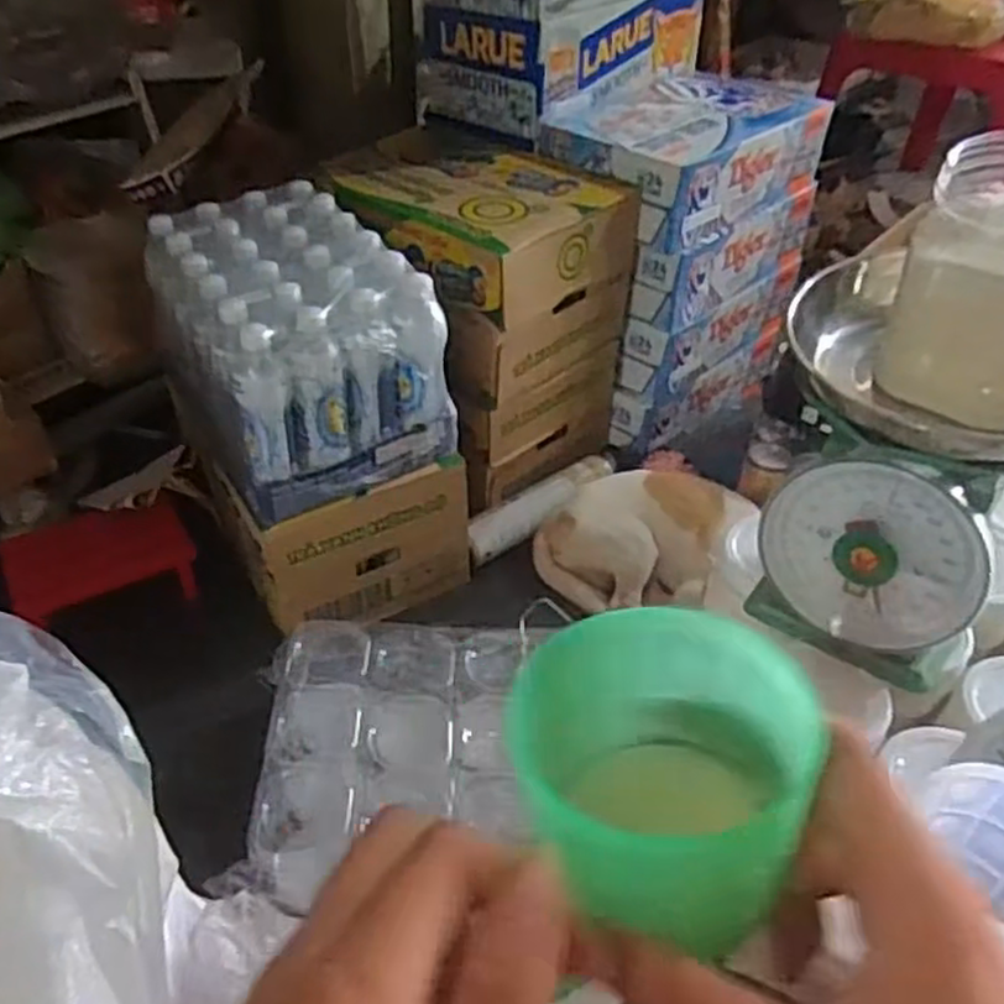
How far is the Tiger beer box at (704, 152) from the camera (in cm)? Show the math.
Opposite edges: (568, 165), (832, 102)
Actual span ≈ 39.7 cm
Span in the image = sqrt((832 - 568)^2 + (165 - 102)^2) = 271 px
Focal length ≈ 890 px
Depth = focal length * actual span / span in the image = 890 * 39.7 / 271 = 130.4 cm
